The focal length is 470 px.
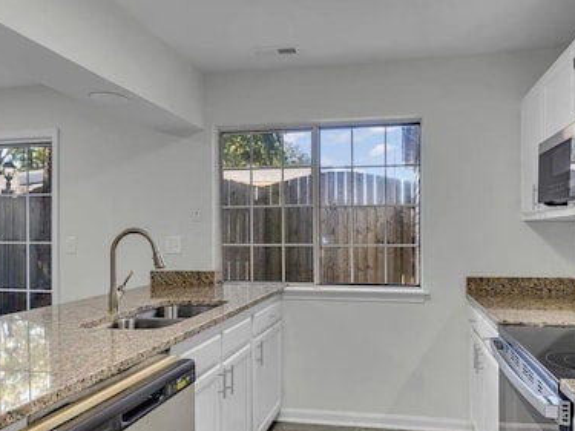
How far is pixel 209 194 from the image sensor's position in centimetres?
339

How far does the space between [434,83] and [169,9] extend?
167cm

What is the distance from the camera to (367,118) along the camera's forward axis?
3.17 meters

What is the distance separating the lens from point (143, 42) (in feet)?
8.73

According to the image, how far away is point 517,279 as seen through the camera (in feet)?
9.35

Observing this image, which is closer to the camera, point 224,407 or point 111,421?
point 111,421

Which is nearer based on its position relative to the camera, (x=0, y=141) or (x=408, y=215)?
(x=408, y=215)

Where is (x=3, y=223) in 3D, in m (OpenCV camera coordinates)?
(-2.18, 0.07, 3.82)

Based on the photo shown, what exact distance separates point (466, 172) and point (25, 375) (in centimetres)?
259

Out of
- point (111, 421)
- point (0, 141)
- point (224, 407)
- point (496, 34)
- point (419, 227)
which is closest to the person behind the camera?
point (111, 421)

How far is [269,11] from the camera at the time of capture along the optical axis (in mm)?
2437

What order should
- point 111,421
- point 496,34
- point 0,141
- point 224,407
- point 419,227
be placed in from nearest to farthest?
point 111,421 < point 224,407 < point 496,34 < point 419,227 < point 0,141

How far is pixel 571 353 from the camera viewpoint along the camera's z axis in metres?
1.54

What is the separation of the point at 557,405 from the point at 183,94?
269 cm

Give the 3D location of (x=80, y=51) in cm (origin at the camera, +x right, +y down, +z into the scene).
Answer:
(-89, -71, 213)

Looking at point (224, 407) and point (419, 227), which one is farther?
point (419, 227)

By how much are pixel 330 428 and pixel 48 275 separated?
7.91 ft

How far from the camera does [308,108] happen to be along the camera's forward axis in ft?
10.7

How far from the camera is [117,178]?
3.57 m

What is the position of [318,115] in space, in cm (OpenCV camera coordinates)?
(22, -68, 324)

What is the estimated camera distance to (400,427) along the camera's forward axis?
9.80 ft

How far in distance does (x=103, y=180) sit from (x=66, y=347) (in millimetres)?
2183

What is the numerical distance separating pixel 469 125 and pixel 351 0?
1.19 m
